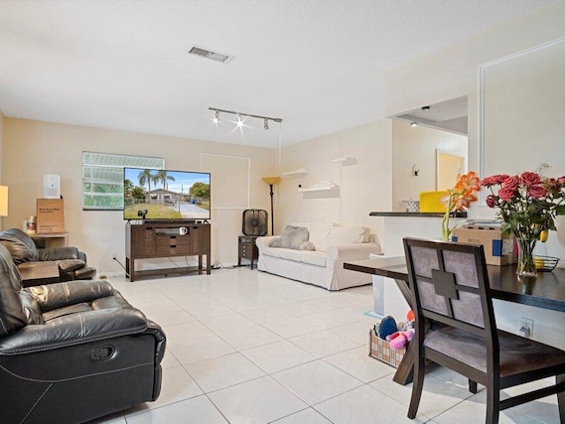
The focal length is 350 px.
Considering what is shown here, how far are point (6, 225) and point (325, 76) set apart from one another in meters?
4.77

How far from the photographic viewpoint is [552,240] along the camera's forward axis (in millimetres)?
2266

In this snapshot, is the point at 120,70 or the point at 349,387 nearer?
the point at 349,387

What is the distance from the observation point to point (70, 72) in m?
3.39

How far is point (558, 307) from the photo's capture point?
4.36ft

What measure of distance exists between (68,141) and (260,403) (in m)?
5.16

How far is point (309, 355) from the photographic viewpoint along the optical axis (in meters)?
2.60

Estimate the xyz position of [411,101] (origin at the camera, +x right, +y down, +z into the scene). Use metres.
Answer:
(1.17, -1.00, 3.20)

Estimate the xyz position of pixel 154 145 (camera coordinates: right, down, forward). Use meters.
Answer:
(-2.23, -1.16, 6.08)

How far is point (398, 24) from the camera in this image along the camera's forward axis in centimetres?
256

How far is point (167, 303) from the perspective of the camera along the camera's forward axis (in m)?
4.07

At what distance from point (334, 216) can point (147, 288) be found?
3133mm

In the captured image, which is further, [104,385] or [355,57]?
[355,57]

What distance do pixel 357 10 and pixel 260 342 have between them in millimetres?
2560

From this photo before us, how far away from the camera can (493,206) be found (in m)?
2.04

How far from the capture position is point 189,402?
6.49 ft

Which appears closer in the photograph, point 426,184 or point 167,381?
point 167,381

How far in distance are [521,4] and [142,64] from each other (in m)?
2.98

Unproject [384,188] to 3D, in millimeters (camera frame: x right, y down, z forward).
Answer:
(1471, -343, 5074)

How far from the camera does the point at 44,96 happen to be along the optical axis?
4.10 metres

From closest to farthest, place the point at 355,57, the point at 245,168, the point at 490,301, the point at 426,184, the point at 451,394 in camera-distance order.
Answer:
the point at 490,301 < the point at 451,394 < the point at 355,57 < the point at 426,184 < the point at 245,168

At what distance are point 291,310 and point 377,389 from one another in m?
1.75

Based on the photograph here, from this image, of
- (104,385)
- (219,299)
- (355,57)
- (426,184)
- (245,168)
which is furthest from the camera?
(245,168)
